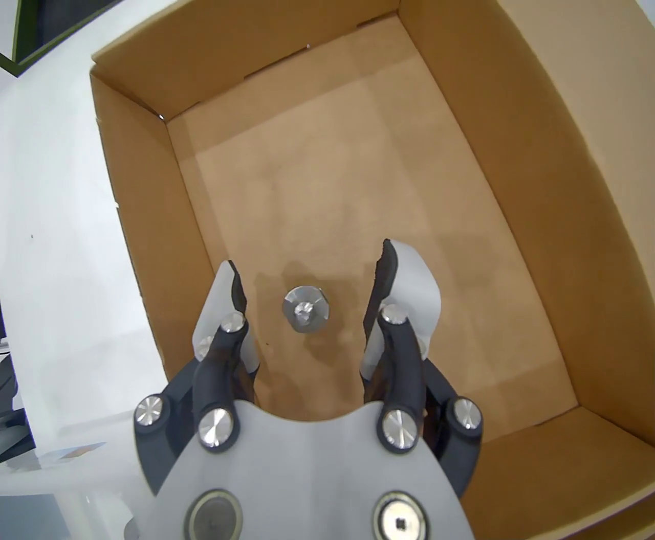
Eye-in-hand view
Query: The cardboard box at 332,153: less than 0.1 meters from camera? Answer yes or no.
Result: no
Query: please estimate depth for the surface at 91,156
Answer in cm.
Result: 21.0 centimeters
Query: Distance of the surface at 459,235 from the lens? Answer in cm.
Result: 15.8 centimeters
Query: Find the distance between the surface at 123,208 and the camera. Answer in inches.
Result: 5.0 inches
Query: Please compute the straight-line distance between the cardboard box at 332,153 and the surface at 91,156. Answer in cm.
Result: 21.9 centimeters
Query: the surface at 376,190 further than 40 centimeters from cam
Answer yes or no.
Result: no
